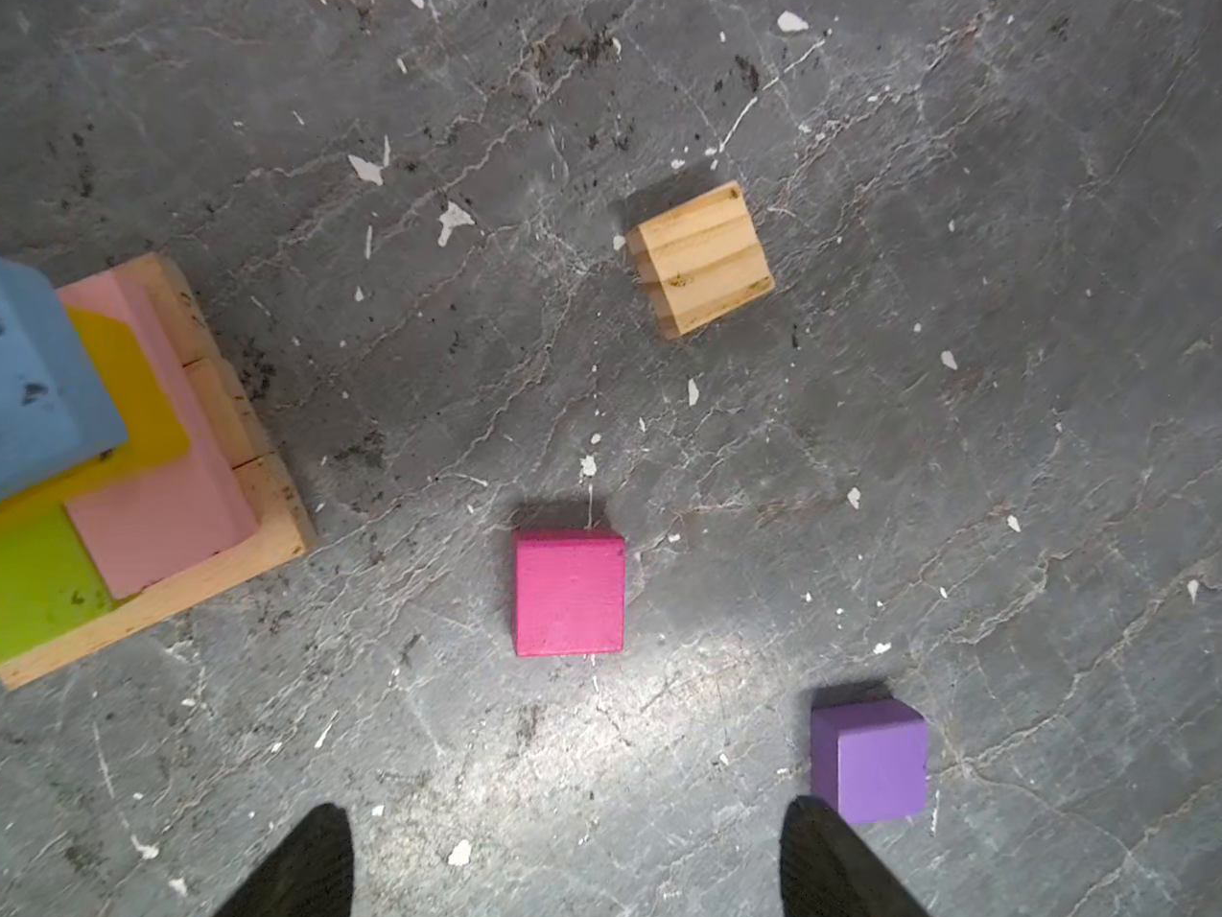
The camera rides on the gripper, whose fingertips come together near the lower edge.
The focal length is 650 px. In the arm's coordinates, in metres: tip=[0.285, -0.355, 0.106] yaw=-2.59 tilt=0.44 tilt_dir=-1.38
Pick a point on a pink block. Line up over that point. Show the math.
Pink block: at (573, 566)
Spot straight below the gripper: (508, 647)
Gap right in the picture ≈ 0.016 m
Gap up in the picture ≈ 0.024 m
Picture right, in the arm's axes = (cos(yaw), sin(yaw)) = (cos(-2.59), sin(-2.59)) = (-0.852, -0.524)
Picture up, in the arm's axes = (-sin(yaw), cos(yaw)) = (0.524, -0.852)
Move = gap right × picture right + gap up × picture up = 0.016 × (-0.852, -0.524) + 0.024 × (0.524, -0.852) = (-0.001, -0.029) m
Target = tip + move = (0.285, -0.355) + (-0.001, -0.029) = (0.284, -0.384) m
Length of the move = √((-0.001)² + (-0.029)²) = 0.029 m
Lined up before moving (within 0.02 m)? 0.029 ≥ 0.02, so no
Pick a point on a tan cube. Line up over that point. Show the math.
Tan cube: at (700, 258)
Spot straight below the gripper: (508, 647)
Gap right in the picture ≈ 0.050 m
Gap up in the picture ≈ 0.101 m
Picture right, in the arm's axes = (cos(yaw), sin(yaw)) = (cos(-2.59), sin(-2.59)) = (-0.852, -0.524)
Picture up, in the arm's axes = (-sin(yaw), cos(yaw)) = (0.524, -0.852)
Move = gap right × picture right + gap up × picture up = 0.050 × (-0.852, -0.524) + 0.101 × (0.524, -0.852) = (0.010, -0.112) m
Target = tip + move = (0.285, -0.355) + (0.010, -0.112) = (0.295, -0.467) m
Length of the move = √(0.010² + (-0.112)²) = 0.112 m
Lined up before moving (within 0.02 m)? 0.112 ≥ 0.02, so no
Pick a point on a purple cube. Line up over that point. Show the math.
Purple cube: at (873, 734)
Spot straight below the gripper: (508, 647)
Gap right in the picture ≈ 0.108 m
Gap up in the picture ≈ -0.027 m
Picture right, in the arm's axes = (cos(yaw), sin(yaw)) = (cos(-2.59), sin(-2.59)) = (-0.852, -0.524)
Picture up, in the arm's axes = (-sin(yaw), cos(yaw)) = (0.524, -0.852)
Move = gap right × picture right + gap up × picture up = 0.108 × (-0.852, -0.524) + (-0.027) × (0.524, -0.852) = (-0.106, -0.034) m
Target = tip + move = (0.285, -0.355) + (-0.106, -0.034) = (0.179, -0.389) m
Length of the move = √((-0.106)² + (-0.034)²) = 0.111 m
Lined up before moving (within 0.02 m)? 0.111 ≥ 0.02, so no
